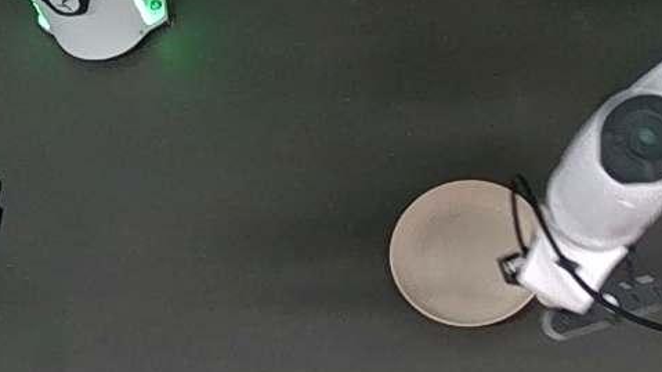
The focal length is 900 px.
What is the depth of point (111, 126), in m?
1.230
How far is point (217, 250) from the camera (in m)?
1.159
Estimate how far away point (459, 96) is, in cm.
121.1
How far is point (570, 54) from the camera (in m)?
1.234
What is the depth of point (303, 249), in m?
1.154
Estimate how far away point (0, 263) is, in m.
1.167
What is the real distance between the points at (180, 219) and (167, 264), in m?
0.065
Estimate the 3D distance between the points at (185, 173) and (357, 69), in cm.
27.2
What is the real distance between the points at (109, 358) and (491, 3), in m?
0.701
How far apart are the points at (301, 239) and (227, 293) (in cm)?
11.7
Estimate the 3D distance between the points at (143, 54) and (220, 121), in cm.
16.4
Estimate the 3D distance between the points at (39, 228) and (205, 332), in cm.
27.6
